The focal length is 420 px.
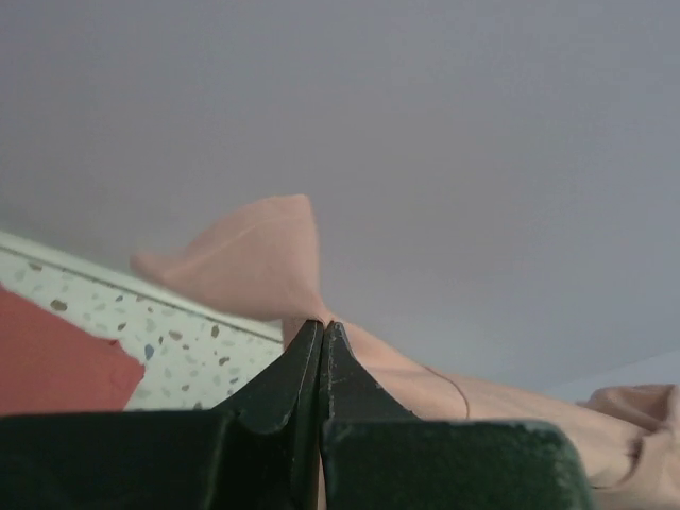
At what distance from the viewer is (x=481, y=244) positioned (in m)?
0.534

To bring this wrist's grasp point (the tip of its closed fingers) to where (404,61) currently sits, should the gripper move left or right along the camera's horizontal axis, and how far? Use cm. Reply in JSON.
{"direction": "right", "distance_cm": 5.6}

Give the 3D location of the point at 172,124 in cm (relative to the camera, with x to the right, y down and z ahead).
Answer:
(-16.8, -12.9, 39.6)

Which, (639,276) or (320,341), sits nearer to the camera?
(320,341)

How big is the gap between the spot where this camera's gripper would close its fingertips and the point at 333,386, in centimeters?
6.3

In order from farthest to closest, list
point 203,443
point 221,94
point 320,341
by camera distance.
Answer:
1. point 221,94
2. point 320,341
3. point 203,443

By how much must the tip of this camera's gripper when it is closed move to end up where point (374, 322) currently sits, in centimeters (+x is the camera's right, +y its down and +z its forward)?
(5.5, 8.4, 55.3)

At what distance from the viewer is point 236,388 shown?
24.22 inches

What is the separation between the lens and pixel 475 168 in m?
0.433

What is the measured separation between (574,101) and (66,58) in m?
0.444

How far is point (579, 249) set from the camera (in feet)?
1.768

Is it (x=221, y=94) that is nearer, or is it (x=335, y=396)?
(x=335, y=396)

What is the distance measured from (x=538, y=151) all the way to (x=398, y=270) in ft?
0.786

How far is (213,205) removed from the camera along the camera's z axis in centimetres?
48.3

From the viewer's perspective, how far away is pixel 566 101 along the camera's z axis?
0.370 m

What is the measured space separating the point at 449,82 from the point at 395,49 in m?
0.057

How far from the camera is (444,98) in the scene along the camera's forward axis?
370 millimetres

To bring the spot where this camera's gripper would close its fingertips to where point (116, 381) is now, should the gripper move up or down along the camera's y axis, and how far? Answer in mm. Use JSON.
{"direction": "down", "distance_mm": 107}

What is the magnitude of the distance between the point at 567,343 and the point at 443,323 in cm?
26.1

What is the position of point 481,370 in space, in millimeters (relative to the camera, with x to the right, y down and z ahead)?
(284, 236, 870)

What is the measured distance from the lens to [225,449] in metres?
0.036

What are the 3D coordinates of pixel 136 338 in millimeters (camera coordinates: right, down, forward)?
(-285, 108, 557)

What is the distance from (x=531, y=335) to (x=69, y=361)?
69.3cm

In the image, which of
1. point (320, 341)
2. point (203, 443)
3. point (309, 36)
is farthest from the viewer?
point (309, 36)

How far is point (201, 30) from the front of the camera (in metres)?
0.325

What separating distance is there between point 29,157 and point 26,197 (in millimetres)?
71
